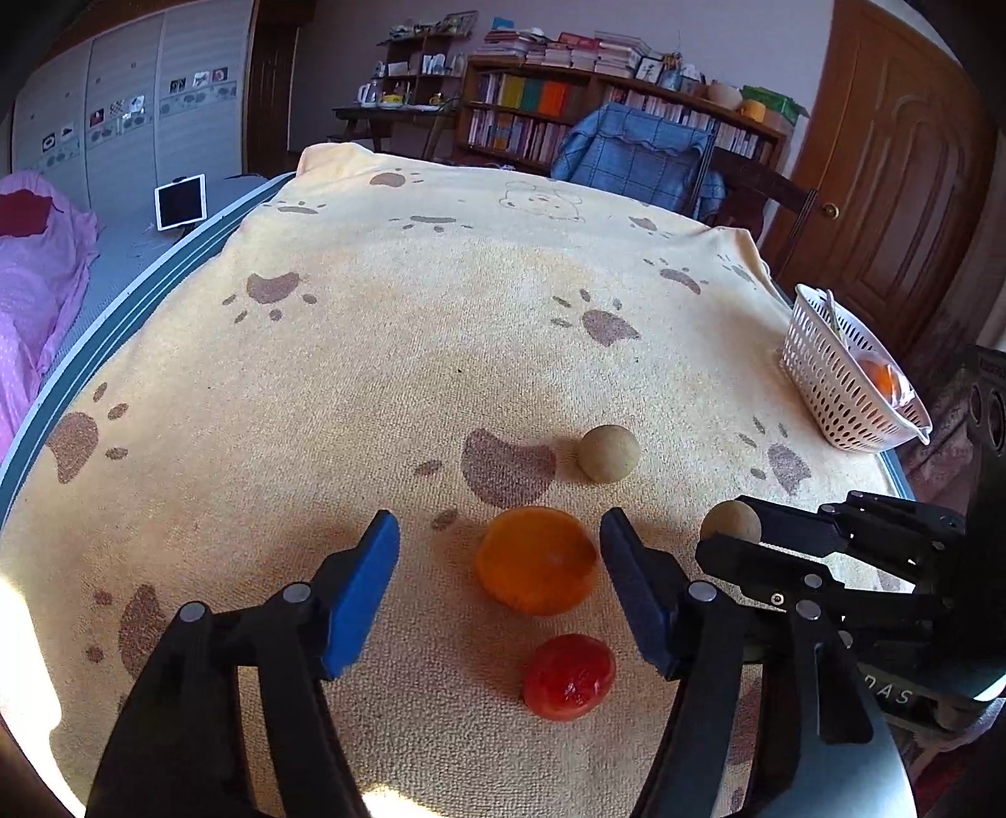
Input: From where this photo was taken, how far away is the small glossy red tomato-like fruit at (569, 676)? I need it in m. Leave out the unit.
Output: 0.090
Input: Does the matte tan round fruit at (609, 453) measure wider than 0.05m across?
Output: No
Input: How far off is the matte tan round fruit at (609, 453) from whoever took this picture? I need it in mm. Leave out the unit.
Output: 162
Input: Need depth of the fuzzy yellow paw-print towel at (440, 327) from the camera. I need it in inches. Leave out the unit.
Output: 8.8
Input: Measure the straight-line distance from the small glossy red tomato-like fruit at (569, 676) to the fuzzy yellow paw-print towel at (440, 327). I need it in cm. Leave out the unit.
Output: 19.1
